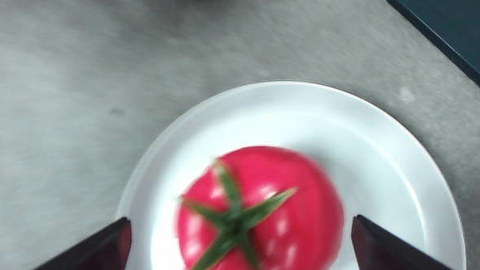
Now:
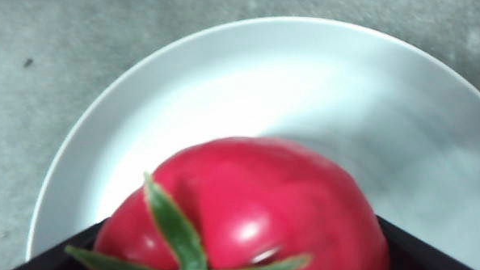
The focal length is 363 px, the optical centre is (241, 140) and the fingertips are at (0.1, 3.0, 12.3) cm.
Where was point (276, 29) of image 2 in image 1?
[279, 88]
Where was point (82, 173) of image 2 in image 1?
[153, 179]
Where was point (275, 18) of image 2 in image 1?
[278, 82]
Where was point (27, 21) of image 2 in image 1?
[118, 85]
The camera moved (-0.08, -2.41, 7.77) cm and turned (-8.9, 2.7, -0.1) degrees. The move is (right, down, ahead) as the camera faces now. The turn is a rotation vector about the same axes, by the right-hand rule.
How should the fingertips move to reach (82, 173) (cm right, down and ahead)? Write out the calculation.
Match in image 1: (153, 179)
Lens distortion: small
With the camera's turn undone = (153, 179) rotated by (8.9, -2.7, 0.1) degrees = (135, 122)
Disparity in x = 135 - 82 = 53 px
Pixels from centre = 135 - 241 = -106 px
Depth = (focal length * move right - pixels from centre * move ahead) / disparity = (363 * (-0.08) - (-106) * 7.77) / 53 = (-29.04 - (-823.62)) / 53 = 794.58 / 53 = 15.0 cm
Right of the camera = (x - centre x) * depth / focal length = (82 - 241) * 15.0 / 363 = -6.6 cm
Down from the camera = (y - centre y) * depth / focal length = (173 - 140) * 15.0 / 363 = 1.4 cm
From the fingertips = (right, down, depth) - fingertips = (-6.6, 1.4, 15.0) - (0.1, 3.0, 12.3) = (-6.7, -1.6, 2.7) cm
Would the fingertips close on that exact spot? no
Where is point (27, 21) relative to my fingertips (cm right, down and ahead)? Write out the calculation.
Match in image 1: (118, 85)
Lens distortion: small
With the camera's turn undone = (118, 85) rotated by (8.9, -2.7, 0.1) degrees = (94, 24)
Disparity in x = 94 - 27 = 67 px
Pixels from centre = 94 - 241 = -147 px
Depth = (focal length * move right - pixels from centre * move ahead) / disparity = (363 * (-0.08) - (-147) * 7.77) / 67 = (-29.04 - (-1142.19)) / 67 = 1113.15 / 67 = 16.6 cm
Right of the camera = (x - centre x) * depth / focal length = (27 - 241) * 16.6 / 363 = -9.8 cm
Down from the camera = (y - centre y) * depth / focal length = (21 - 140) * 16.6 / 363 = -5.4 cm
From the fingertips = (right, down, depth) - fingertips = (-9.8, -5.4, 16.6) - (0.1, 3.0, 12.3) = (-9.9, -8.4, 4.3) cm
Would the fingertips close on that exact spot? no
